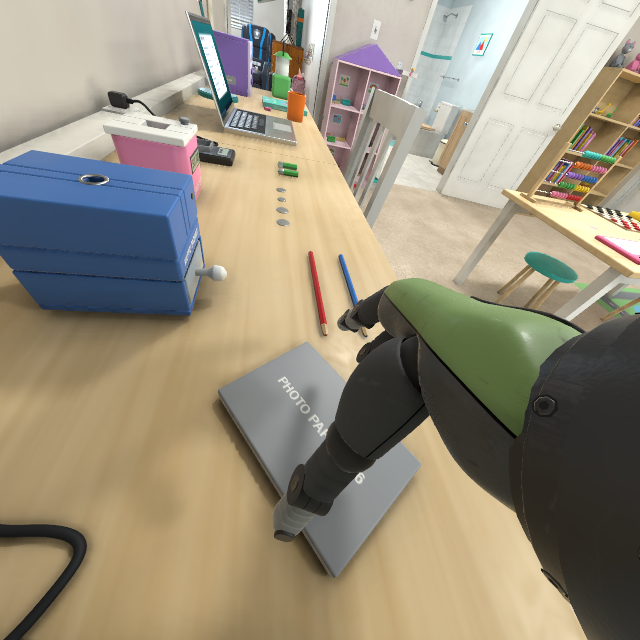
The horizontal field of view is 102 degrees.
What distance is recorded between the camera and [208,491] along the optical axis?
0.581 feet

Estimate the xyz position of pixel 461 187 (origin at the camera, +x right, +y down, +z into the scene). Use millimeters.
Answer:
(1837, -1720, 3325)

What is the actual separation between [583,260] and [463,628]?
3895 millimetres

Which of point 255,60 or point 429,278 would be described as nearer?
point 429,278

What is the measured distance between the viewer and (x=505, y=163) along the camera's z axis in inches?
122.20

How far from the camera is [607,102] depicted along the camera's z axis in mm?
2891

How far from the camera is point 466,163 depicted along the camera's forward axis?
10.286 ft

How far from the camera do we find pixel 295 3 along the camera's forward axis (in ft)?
13.780

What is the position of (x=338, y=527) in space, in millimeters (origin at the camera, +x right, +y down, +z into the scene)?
(12, 136, 168)

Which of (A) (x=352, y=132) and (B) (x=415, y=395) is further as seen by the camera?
(A) (x=352, y=132)

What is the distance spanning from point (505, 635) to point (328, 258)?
0.401 meters

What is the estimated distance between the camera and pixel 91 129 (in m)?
0.496

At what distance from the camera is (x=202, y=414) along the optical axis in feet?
0.692

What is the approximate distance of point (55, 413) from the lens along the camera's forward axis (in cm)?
19.1

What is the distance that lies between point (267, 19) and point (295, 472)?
7747 mm

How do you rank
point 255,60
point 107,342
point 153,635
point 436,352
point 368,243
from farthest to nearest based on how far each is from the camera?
point 255,60
point 368,243
point 107,342
point 153,635
point 436,352

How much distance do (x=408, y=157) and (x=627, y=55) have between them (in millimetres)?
2549

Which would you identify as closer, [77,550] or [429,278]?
[77,550]

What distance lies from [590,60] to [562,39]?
1.217 ft

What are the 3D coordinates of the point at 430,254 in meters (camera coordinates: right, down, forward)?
(0.926, -0.549, 2.145)

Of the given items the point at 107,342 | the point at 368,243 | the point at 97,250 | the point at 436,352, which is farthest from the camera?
the point at 368,243

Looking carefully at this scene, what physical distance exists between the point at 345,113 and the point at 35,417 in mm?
3358

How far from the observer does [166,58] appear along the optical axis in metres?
0.975
